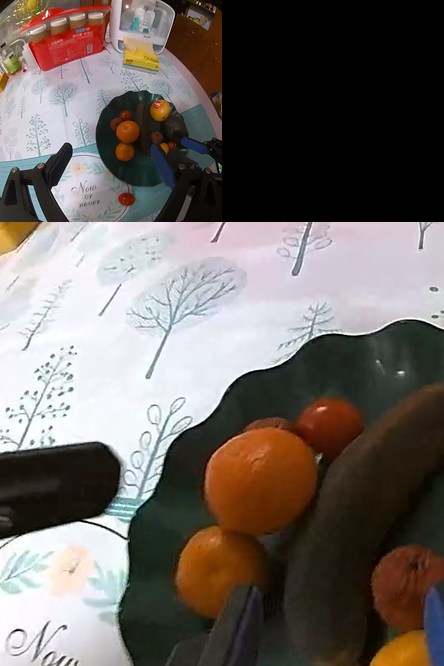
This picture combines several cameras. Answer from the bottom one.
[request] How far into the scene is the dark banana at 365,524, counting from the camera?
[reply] 0.185 meters.
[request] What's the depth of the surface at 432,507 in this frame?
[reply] 0.206 meters.
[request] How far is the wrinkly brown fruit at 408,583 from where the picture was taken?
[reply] 0.168 meters.
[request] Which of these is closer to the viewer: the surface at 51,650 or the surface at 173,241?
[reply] The surface at 51,650.
